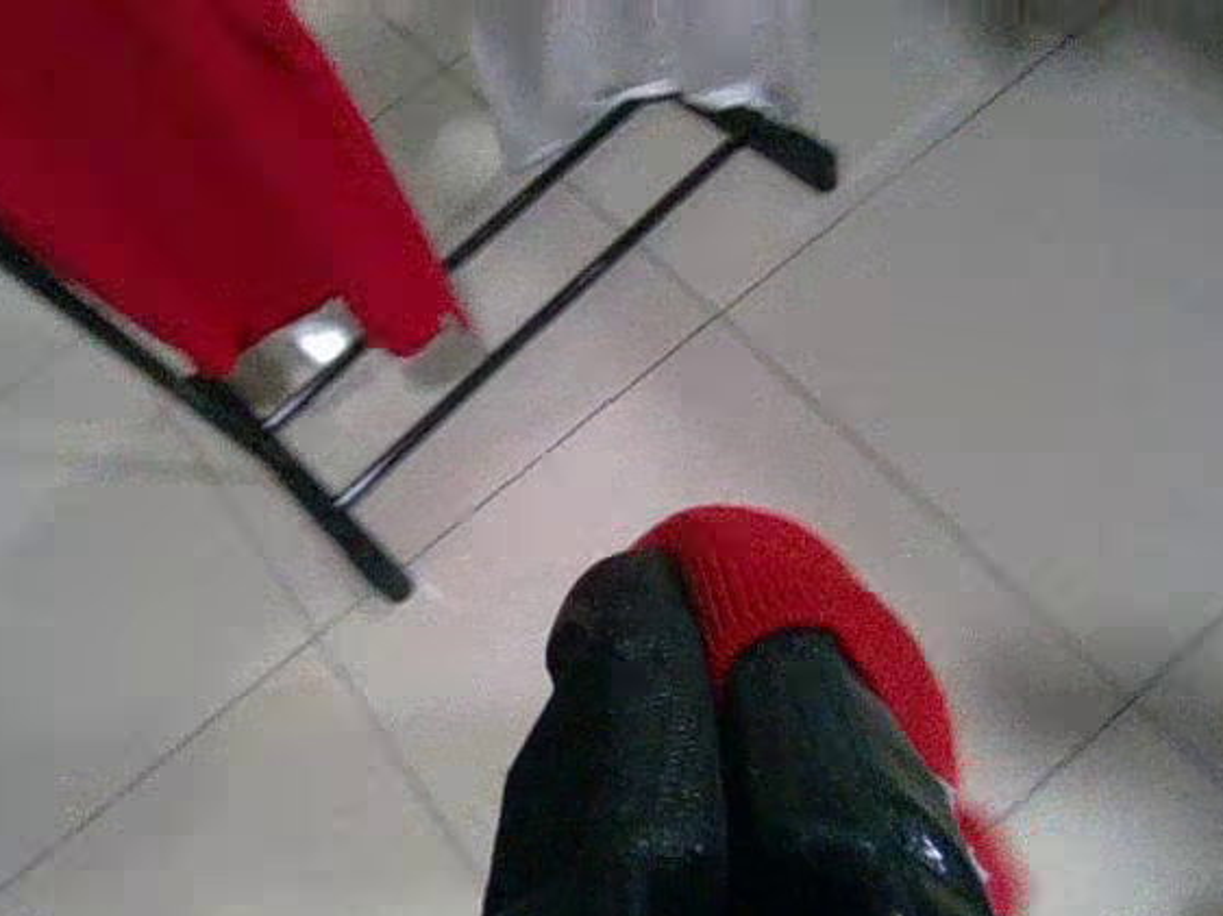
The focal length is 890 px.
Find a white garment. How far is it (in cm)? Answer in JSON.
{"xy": [749, 66], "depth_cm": 97.7}
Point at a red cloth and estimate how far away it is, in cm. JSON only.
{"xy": [758, 575], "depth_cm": 7.7}
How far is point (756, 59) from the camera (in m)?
0.969
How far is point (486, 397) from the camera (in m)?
0.985
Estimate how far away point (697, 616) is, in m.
0.074
